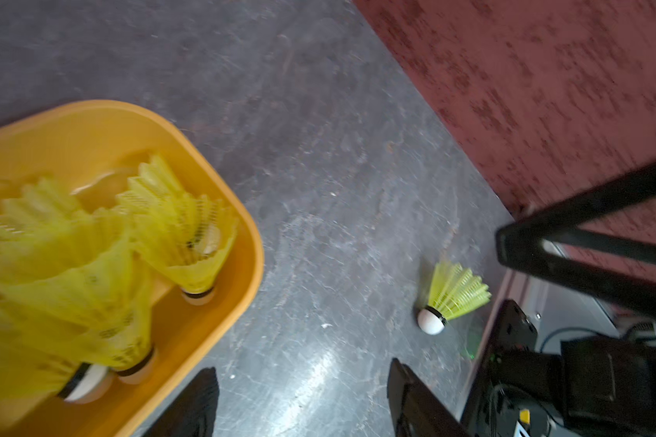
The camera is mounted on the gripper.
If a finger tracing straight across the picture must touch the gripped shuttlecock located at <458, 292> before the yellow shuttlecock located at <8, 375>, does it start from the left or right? Right
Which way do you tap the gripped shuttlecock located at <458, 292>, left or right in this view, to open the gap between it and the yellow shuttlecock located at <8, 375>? Right
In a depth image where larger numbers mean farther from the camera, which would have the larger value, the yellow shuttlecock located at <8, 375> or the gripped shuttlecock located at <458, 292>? The gripped shuttlecock
